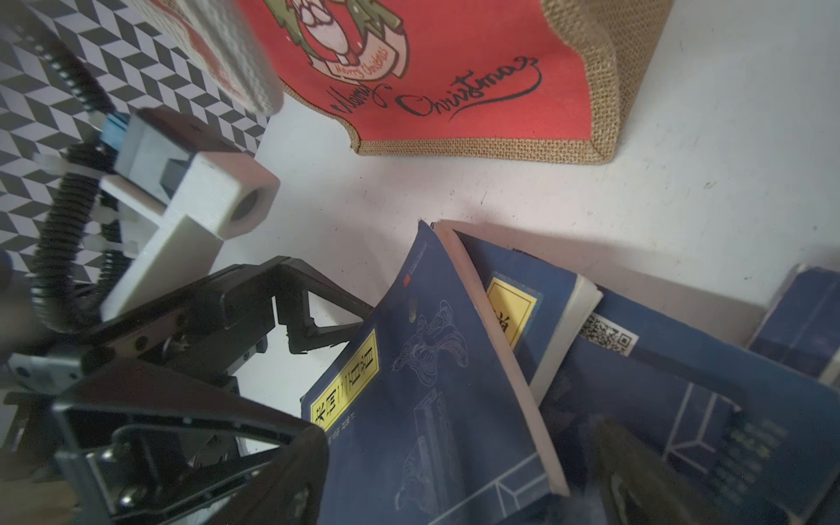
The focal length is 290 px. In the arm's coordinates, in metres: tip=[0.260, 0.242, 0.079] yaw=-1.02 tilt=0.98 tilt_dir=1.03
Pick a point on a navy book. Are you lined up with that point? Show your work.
Navy book: pixel (768, 482)
Going straight down, the gripper lands at: (468, 433)
Error right in the image ≈ 0.080 m
Error up in the image ≈ -0.006 m
Image right, in the arm's axes = (cos(yaw), sin(yaw)) = (cos(-1.02), sin(-1.02)) = (0.523, -0.852)
Image up, in the arm's axes = (-sin(yaw), cos(yaw)) = (0.852, 0.523)
Move = error right * image right + error up * image up = 0.080 * (0.523, -0.852) + (-0.006) * (0.852, 0.523) = (0.037, -0.071) m
Goal = tip + move = (0.260, 0.242) + (0.037, -0.071) = (0.297, 0.171) m
Length of the move = sqrt(0.037^2 + (-0.071)^2) = 0.080 m
Lined up (within 0.02 m)? 0.080 >= 0.02, so no
